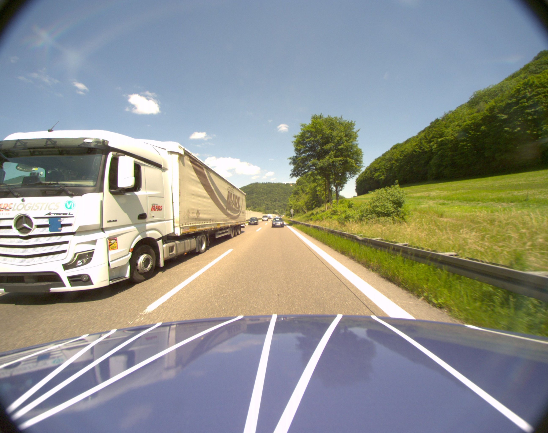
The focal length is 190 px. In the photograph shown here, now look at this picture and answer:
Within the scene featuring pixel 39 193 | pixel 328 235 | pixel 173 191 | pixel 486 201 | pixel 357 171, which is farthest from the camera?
pixel 357 171

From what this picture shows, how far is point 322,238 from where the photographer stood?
10883 millimetres

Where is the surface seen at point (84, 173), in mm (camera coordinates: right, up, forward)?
(-5247, 1238, 5285)

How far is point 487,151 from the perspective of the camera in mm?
55191

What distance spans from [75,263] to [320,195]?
62377 mm

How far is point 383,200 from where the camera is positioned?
1518 cm

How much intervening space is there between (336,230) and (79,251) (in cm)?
982

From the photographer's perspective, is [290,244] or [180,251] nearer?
[180,251]

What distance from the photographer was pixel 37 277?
3.54 meters

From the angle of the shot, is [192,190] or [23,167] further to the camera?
[192,190]

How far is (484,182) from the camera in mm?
34879

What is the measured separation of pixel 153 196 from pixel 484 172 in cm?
9090

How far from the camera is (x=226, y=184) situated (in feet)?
40.2

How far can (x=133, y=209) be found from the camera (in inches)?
177

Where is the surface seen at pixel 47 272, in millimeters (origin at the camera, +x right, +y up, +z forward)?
(-4184, -991, 3540)

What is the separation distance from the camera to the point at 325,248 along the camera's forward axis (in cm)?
947

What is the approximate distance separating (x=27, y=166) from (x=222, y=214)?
7.52m

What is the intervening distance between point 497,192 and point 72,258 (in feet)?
108

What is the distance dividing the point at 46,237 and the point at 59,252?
367mm

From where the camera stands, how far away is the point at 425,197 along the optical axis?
92.9 ft

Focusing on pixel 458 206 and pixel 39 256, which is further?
pixel 458 206

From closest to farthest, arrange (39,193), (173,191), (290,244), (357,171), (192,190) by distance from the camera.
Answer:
(39,193) < (173,191) < (192,190) < (290,244) < (357,171)

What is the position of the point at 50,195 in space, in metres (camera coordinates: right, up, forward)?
(-4.15, 0.42, 3.55)
